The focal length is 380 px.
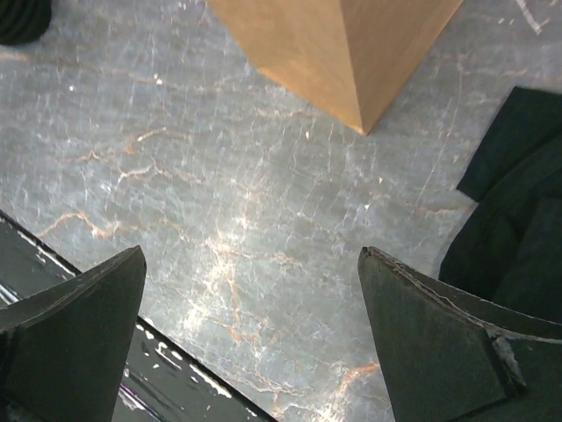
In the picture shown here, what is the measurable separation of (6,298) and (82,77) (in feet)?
0.835

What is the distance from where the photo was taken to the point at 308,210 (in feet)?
1.072

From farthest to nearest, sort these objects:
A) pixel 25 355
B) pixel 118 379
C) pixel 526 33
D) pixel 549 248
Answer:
pixel 526 33 → pixel 549 248 → pixel 118 379 → pixel 25 355

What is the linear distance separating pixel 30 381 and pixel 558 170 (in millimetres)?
313

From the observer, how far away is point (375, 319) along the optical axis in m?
0.131

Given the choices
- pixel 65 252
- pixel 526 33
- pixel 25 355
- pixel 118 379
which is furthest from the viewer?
pixel 65 252

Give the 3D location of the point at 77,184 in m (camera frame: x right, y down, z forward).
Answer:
(-0.215, -0.028, 0.386)

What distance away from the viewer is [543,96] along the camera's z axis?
283 mm

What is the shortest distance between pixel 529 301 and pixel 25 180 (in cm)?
47.4

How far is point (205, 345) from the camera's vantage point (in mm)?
338

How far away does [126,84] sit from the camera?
0.382m

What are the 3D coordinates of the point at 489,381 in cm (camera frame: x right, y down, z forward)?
(3.7, 3.0, 7.0)

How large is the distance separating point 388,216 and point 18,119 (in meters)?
0.417

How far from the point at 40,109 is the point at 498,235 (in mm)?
461

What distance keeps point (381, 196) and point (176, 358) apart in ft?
0.766

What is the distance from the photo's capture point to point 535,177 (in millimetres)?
273

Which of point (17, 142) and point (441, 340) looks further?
point (17, 142)

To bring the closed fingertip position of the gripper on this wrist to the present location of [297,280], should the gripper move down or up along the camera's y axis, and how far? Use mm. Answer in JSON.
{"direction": "down", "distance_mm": 41}

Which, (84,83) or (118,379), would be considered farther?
(84,83)

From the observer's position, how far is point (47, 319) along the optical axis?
0.077 meters

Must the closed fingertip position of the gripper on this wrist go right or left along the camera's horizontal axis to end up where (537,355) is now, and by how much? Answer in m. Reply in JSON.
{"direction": "right", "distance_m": 0.050}

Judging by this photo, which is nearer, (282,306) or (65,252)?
(282,306)

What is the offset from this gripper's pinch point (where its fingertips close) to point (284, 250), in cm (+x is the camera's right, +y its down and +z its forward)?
(1.4, 1.7, 18.0)

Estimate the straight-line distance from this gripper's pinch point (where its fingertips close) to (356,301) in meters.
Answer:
0.187

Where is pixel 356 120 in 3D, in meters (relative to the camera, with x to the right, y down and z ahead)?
(0.057, -0.068, 0.291)

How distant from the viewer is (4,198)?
409mm

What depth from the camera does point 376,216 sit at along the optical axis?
31.4 cm
